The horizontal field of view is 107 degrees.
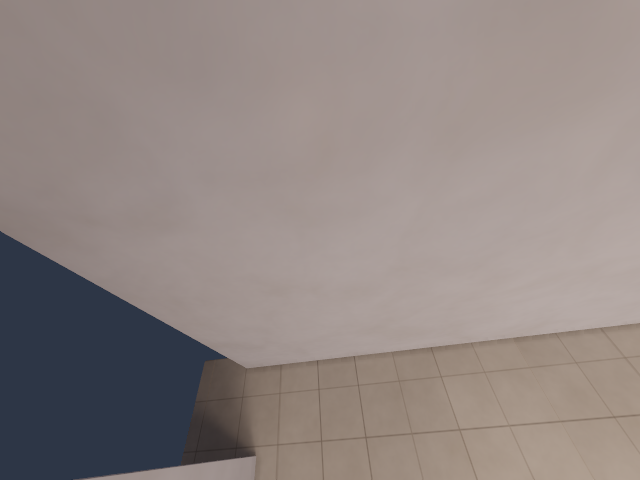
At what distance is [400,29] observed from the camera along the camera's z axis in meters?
0.397

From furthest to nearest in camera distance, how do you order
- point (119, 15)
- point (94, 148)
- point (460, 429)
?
point (460, 429) > point (94, 148) > point (119, 15)

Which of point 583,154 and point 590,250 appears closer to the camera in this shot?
point 583,154

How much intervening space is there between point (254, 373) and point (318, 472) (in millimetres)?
786

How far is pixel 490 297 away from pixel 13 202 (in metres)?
1.816

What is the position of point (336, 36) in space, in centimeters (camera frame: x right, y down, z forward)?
(2.8, -34.3, 39.9)

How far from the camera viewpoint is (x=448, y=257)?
3.013 feet

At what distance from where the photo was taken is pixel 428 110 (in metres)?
0.499

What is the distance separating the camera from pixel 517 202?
0.717 m

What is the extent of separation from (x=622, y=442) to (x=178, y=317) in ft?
8.403

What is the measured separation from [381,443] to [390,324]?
0.821 meters

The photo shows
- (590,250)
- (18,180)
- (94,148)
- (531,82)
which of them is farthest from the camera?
(590,250)

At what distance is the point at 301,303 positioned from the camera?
113.8cm

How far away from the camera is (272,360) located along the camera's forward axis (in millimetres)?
1847

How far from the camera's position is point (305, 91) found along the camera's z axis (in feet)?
1.502

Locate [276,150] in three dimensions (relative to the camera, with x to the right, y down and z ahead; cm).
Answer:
(-10.0, -20.6, 54.5)

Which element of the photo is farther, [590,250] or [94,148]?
[590,250]

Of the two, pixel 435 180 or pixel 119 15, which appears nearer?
pixel 119 15

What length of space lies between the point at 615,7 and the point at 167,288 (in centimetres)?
137.9

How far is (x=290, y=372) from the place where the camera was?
74.75 inches

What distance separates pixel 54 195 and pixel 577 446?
8.705ft

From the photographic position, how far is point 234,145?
53.0 centimetres

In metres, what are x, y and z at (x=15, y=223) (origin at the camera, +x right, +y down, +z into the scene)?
(-0.850, -0.046, 0.660)
